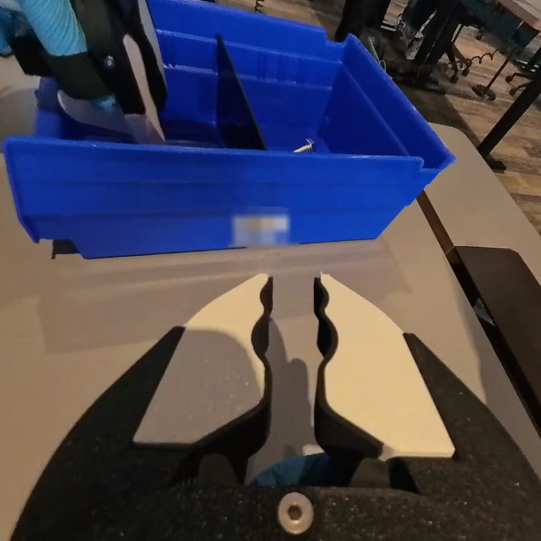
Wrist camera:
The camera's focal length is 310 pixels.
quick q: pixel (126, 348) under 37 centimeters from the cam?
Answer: Yes
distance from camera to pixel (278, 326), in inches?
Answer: The depth is 9.4 inches.
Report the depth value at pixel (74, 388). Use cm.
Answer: Roughly 18.8 centimeters.
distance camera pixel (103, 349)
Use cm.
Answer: 20.5 centimeters.
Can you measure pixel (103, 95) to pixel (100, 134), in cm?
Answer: Just about 11.3 centimeters.
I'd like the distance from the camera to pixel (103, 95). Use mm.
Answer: Looks like 216 millimeters.
